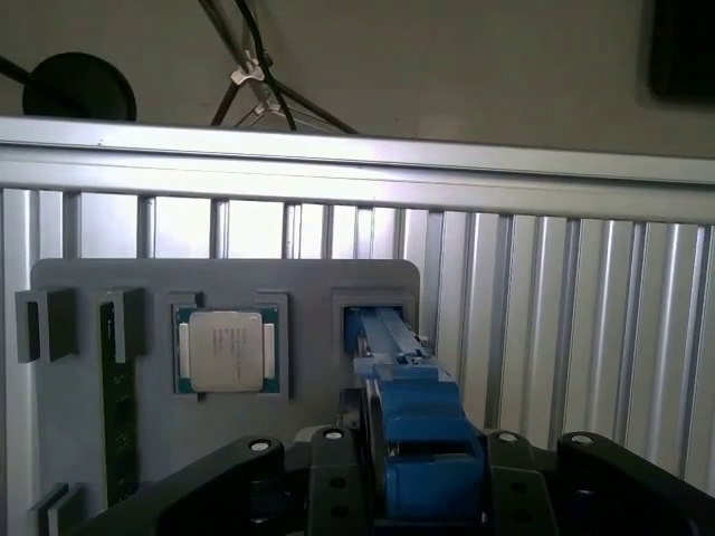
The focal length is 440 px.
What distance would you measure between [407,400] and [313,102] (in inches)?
40.95

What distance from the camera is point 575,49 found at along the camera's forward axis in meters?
1.080

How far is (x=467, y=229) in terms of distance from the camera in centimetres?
25.8

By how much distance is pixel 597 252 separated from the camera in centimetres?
26.4

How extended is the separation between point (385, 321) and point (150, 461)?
156 mm

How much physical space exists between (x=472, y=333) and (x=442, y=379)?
14.9cm

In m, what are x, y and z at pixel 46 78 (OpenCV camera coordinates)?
(-0.696, -0.439, 0.980)

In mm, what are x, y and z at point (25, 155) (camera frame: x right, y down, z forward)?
(-181, -65, 238)

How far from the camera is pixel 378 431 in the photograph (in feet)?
0.356

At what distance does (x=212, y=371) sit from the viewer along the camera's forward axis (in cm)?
22.9

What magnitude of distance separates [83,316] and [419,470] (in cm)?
21.3

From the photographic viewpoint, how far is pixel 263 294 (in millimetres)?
235

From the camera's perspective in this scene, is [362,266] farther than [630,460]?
Yes

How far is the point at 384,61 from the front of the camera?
105.5cm

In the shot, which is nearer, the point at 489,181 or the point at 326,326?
the point at 326,326

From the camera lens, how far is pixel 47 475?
23.9cm

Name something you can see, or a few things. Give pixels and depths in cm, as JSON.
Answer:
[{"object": "memory stick", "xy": [116, 414], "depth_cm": 22.8}, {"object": "small square silver chip", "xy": [222, 351], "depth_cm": 22.9}]

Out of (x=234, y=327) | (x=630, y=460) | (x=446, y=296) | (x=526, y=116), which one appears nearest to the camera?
(x=630, y=460)
